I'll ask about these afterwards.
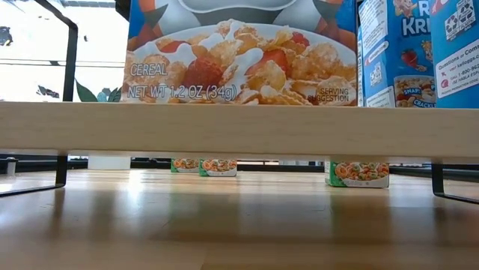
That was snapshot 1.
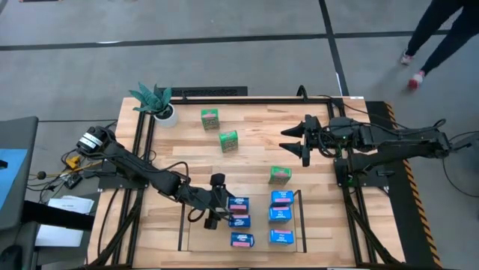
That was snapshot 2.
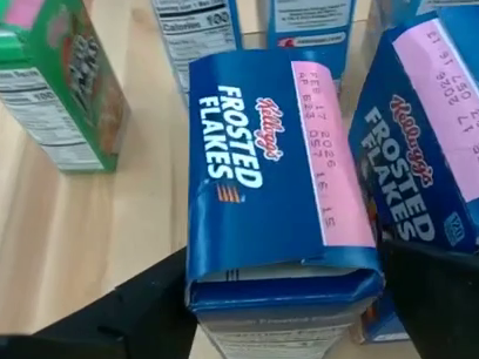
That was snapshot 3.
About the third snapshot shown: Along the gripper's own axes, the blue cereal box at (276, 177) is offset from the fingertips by 6 mm left, 31 mm up and 19 mm back.
